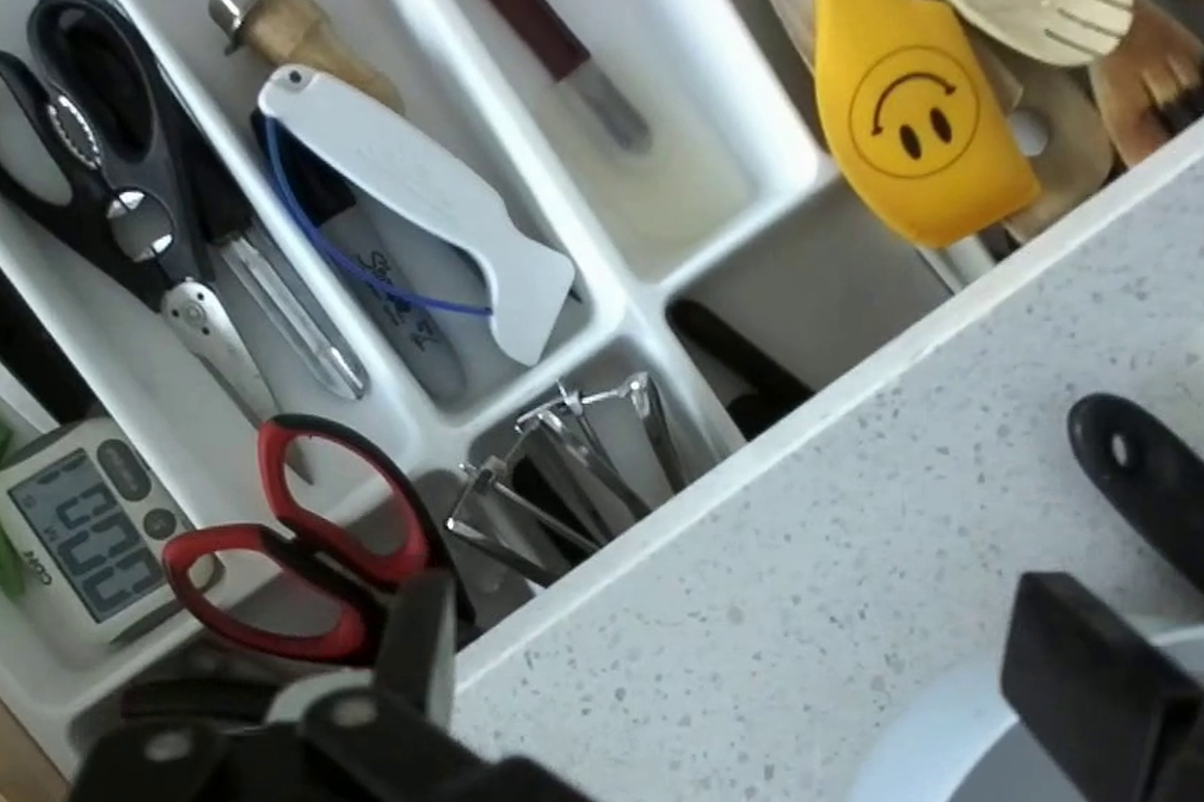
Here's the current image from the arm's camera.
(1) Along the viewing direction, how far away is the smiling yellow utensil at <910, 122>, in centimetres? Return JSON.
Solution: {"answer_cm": 39.7}
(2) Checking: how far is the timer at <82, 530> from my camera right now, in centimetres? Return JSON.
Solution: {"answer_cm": 41.0}
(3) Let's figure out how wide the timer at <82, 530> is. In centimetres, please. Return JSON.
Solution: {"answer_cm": 5.9}
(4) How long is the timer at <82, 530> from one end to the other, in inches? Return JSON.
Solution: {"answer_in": 3.4}
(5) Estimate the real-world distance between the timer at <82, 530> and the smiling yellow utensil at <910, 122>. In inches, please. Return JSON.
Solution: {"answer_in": 14.2}
